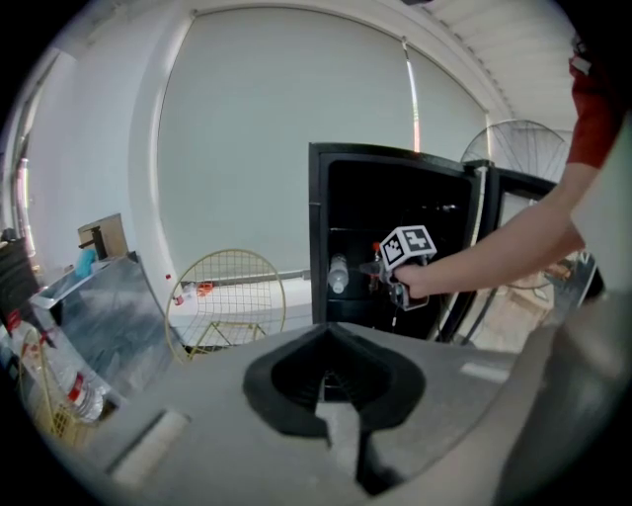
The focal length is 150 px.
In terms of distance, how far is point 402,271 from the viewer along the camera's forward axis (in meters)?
0.28

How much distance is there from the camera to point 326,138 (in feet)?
2.26

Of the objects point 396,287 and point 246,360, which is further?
point 396,287

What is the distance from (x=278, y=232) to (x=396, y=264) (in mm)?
679

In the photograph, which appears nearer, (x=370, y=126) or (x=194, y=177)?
(x=194, y=177)

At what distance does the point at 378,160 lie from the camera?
0.730 ft

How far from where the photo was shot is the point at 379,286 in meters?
0.43

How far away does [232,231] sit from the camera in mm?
754

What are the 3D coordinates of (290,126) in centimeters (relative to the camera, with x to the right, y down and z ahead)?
(-15.5, -64.7, 62.5)

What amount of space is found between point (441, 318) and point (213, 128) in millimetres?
1201

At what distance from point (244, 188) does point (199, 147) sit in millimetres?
337

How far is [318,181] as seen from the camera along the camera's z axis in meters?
0.25

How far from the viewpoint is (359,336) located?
83mm

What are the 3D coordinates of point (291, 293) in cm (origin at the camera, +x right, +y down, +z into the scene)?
(-17.5, 24.9, 86.7)

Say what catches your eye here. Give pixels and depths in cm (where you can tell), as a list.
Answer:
- gold wire chair (229,297)
- fan (523,149)
- dark fridge (434,199): 32.5 cm
- clear bottle (338,276)

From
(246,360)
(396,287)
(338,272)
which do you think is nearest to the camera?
(246,360)

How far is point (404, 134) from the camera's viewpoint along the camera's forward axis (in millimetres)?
761

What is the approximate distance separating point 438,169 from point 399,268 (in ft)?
0.70
